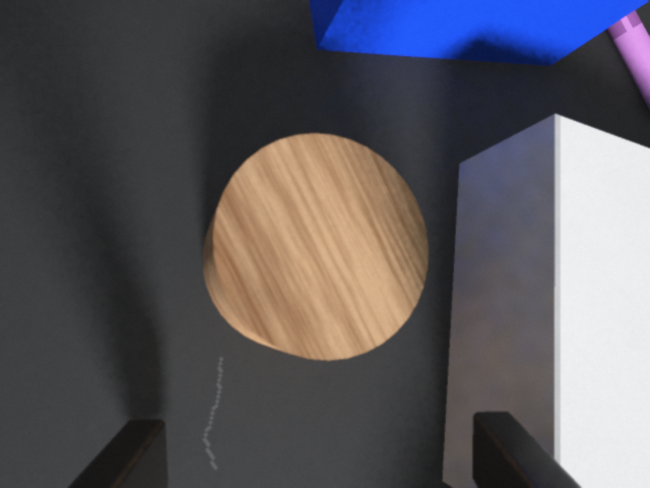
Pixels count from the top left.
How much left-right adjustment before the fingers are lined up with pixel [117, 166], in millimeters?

Left 47 millimeters.

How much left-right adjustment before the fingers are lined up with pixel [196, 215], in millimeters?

Left 30 millimeters.

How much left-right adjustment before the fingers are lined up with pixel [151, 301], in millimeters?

Left 38 millimeters.

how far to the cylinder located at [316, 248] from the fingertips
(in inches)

1.6 inches.

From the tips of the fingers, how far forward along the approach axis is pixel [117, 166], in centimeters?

1.8 centimeters.

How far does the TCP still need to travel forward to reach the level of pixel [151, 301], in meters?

0.014 meters.

